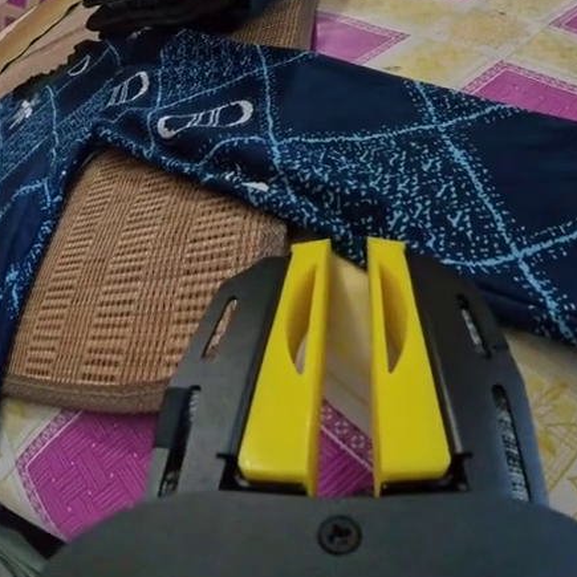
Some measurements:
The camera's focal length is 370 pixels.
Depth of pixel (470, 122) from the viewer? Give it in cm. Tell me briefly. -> In camera coordinates, pixel (470, 122) has a depth of 25.5 cm.
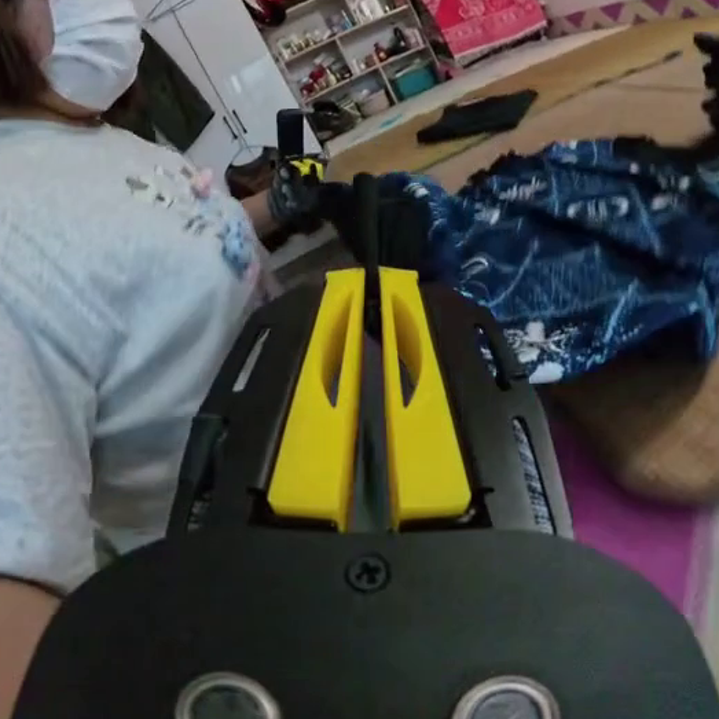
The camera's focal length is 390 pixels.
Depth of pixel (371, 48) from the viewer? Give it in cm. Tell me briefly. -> In camera coordinates, pixel (371, 48) has a depth of 249.3 cm.
